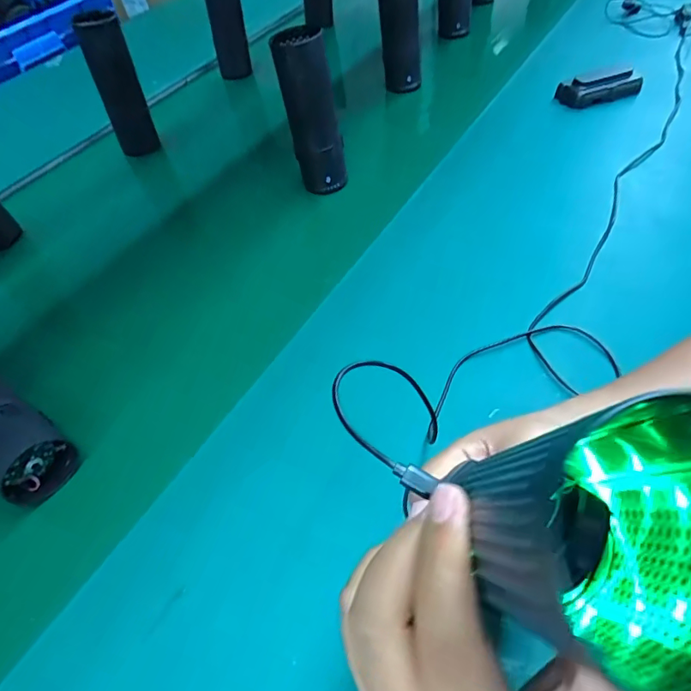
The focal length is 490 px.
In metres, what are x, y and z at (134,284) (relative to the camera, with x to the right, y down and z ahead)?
(-0.309, -0.090, 0.718)

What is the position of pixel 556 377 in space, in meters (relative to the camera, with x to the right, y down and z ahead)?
(0.170, 0.026, 0.396)

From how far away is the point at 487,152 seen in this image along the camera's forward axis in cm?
60.3

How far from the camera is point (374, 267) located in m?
0.513

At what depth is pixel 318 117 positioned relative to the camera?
0.533m

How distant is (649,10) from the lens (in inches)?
31.44

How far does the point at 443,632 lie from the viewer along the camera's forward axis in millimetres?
129

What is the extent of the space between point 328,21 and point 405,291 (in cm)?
72.3

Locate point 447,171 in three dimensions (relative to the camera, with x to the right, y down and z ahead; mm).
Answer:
(120, -205, 579)

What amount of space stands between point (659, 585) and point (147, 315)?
723 mm

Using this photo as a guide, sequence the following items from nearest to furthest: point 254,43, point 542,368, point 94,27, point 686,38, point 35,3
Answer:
point 542,368, point 94,27, point 686,38, point 254,43, point 35,3

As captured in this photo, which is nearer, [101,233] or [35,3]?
[101,233]

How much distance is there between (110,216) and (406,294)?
45.8 centimetres

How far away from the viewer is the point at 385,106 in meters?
0.909

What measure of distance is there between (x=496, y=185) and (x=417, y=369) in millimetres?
262

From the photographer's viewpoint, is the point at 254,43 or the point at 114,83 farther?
the point at 254,43

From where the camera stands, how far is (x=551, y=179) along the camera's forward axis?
1.849 ft

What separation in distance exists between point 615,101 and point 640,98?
31 mm

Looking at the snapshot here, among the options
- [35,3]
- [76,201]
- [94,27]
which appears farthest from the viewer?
[35,3]

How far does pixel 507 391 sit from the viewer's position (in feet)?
1.283

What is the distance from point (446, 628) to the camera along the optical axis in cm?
13.0

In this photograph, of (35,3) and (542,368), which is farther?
(35,3)

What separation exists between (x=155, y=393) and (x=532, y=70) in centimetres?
74.6
